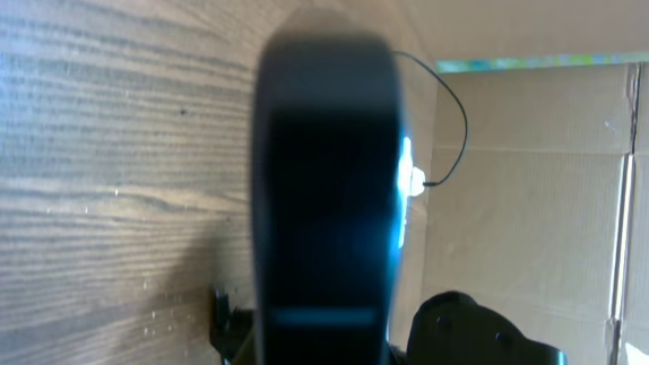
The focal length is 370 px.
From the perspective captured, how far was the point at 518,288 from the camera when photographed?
93.9 centimetres

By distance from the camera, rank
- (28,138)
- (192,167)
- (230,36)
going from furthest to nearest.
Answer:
(230,36) → (192,167) → (28,138)

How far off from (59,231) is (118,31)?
116 millimetres

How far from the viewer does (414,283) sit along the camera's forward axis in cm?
94.9

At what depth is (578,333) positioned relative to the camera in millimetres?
881

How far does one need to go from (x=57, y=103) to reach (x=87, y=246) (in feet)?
0.26

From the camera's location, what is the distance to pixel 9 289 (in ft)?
0.55

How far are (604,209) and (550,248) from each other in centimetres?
14.6

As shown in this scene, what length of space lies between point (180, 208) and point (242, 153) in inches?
3.06

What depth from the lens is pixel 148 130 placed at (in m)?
0.23

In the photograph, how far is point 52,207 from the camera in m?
0.18

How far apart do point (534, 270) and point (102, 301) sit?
98.1 cm

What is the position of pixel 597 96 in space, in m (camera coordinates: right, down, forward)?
(0.649, -0.205, 0.884)

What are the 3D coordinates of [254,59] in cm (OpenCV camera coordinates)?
(-6.0, -10.7, 31.6)

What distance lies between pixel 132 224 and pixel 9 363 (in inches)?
3.42

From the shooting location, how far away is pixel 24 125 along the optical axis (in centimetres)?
16.8

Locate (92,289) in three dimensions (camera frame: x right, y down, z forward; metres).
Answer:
(-0.132, 0.061, 0.203)

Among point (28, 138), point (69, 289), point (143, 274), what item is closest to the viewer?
point (28, 138)

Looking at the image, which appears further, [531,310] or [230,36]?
[531,310]

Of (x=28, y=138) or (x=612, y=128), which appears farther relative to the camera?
(x=612, y=128)

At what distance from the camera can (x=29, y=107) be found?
0.556ft

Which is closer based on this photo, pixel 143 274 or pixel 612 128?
pixel 143 274

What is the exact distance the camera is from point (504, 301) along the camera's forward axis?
0.95 m
